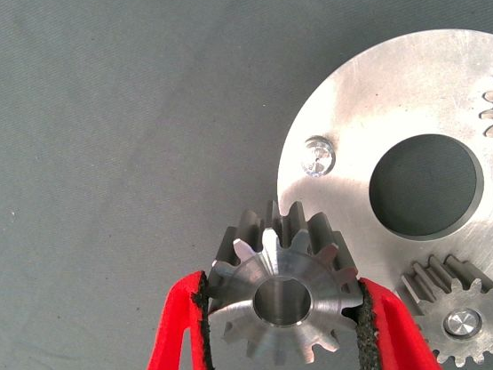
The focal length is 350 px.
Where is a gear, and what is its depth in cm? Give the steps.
Pixel: (282, 280)
Edges: (210, 285), (356, 280)
Span in pixels = sqrt((356 - 210)**2 + (285 - 280)**2) = 146 px
True span ~ 3.9 cm
Depth = focal length * true span / span in pixels = 350 * 3.9 / 146 = 9.3 cm
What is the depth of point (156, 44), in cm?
16.6
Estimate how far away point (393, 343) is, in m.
0.077
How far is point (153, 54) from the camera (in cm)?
16.8
